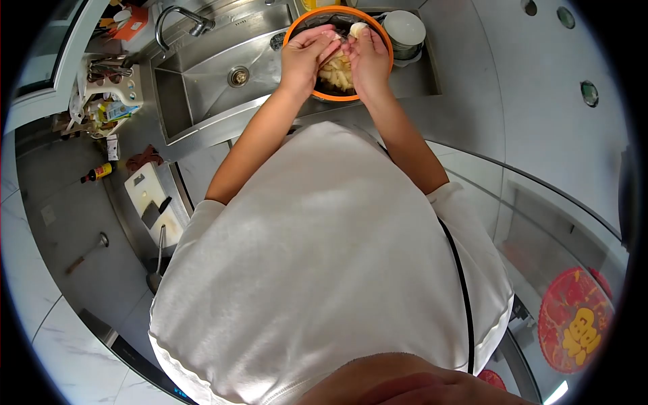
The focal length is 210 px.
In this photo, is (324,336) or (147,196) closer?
(324,336)

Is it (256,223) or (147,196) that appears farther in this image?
(147,196)

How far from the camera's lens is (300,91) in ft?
1.009

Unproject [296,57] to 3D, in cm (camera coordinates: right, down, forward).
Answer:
(-3.4, -23.5, 28.8)

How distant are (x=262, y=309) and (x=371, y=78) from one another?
353 millimetres

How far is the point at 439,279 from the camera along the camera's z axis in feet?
0.580

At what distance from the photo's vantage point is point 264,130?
323 millimetres

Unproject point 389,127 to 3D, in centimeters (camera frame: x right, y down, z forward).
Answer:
(12.7, -12.3, 33.2)

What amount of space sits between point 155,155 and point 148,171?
0.374 ft

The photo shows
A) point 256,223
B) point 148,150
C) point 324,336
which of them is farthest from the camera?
point 148,150

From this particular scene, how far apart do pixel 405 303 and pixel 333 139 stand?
273 millimetres

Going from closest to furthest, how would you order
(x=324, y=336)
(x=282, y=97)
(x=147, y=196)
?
(x=324, y=336) → (x=282, y=97) → (x=147, y=196)

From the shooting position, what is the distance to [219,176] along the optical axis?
0.346 meters

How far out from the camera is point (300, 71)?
29.2 centimetres

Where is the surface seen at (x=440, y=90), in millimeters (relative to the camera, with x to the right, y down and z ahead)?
(431, -374, 557)

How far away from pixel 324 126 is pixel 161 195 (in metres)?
0.829

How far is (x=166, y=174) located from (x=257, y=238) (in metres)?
0.797

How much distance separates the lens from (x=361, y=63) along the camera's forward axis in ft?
0.938

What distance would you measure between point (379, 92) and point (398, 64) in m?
0.369

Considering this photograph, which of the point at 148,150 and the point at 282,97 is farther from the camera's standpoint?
the point at 148,150

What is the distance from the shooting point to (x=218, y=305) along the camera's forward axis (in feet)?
0.557

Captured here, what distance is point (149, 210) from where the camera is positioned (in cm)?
79.0

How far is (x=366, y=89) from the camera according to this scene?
12.25 inches
